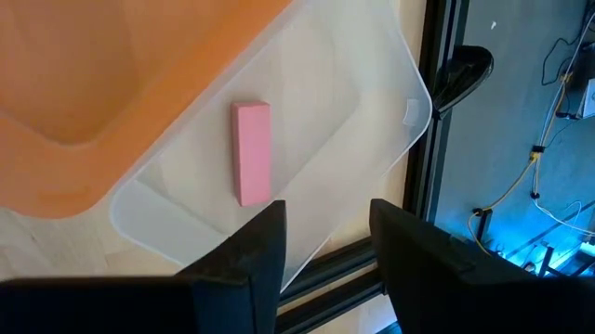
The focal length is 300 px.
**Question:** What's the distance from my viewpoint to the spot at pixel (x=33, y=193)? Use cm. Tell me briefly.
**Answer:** The depth of the spot at pixel (x=33, y=193) is 12.6 centimeters.

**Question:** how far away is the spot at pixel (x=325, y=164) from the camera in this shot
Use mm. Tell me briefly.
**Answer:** The distance from the camera to the spot at pixel (x=325, y=164) is 273 millimeters.

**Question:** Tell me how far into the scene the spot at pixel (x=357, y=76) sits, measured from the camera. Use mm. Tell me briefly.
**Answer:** The z-distance from the camera to the spot at pixel (x=357, y=76) is 258 millimeters.

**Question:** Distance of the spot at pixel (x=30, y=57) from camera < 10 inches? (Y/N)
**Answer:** Y.

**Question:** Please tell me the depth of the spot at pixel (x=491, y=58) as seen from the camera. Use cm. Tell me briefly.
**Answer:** In this image, the depth of the spot at pixel (x=491, y=58) is roughly 27.6 centimeters.

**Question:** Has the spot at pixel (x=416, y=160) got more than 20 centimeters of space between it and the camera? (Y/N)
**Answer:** Y.

